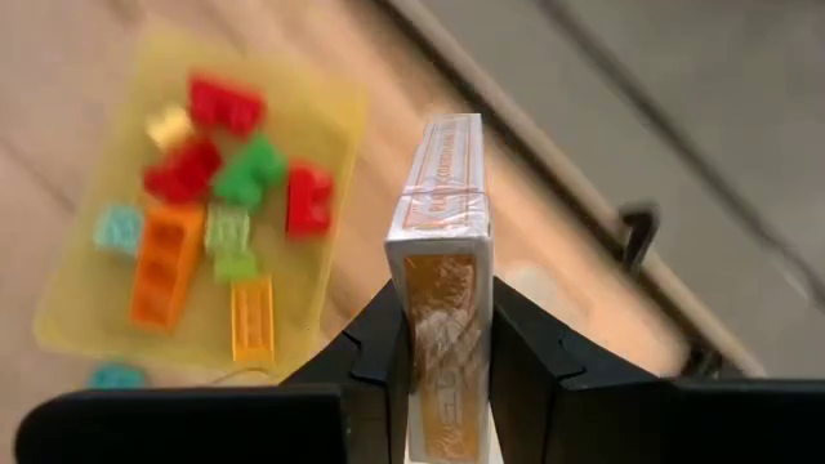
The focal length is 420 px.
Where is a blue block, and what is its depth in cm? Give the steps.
Position in the image: (119, 231)
Opposite edges: (114, 250), (125, 206)
Apparent size = sqrt((125 - 114)**2 + (250 - 206)**2) = 45 px
Actual size ~ 3.5 cm
Distance from the camera = focal length * actual size / apparent size = 420 * 3.5 / 45 = 32.7 cm
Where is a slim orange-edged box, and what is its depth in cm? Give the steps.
Position in the image: (440, 237)
Opposite edges: (396, 288), (491, 288)
Apparent size = 491 - 396 = 95 px
Actual size ~ 1.8 cm
Distance from the camera = focal length * actual size / apparent size = 420 * 1.8 / 95 = 8.0 cm
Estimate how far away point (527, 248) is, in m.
0.448
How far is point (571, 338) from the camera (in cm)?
7.2
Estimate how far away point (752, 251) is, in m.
1.659
